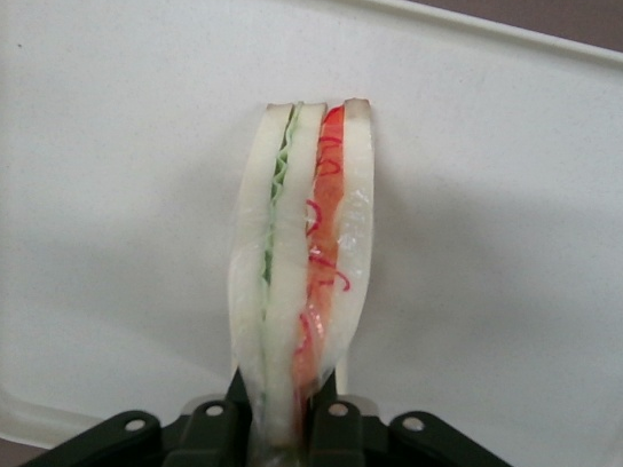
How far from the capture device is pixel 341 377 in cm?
23.6

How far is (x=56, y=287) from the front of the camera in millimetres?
239

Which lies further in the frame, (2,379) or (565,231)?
(2,379)

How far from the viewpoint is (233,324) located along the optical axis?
0.488 ft

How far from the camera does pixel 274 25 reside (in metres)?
0.193

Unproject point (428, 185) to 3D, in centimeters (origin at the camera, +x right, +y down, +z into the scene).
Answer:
(5.5, -2.2, 20.8)

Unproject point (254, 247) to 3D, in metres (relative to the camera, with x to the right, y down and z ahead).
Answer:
(-0.020, 0.005, 0.160)

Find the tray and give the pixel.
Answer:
(103, 182)

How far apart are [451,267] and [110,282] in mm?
176

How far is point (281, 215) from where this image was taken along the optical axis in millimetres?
165

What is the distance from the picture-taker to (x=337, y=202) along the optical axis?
0.166 m

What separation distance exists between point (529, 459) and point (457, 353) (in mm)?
82

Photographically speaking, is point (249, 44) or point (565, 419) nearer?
point (249, 44)

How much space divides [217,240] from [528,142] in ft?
0.508

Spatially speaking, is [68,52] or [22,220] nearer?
[68,52]

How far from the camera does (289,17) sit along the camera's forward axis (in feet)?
0.630

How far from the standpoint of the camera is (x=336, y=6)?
0.621ft

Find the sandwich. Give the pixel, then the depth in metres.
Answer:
(304,263), 0.154 metres

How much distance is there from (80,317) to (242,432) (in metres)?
0.159
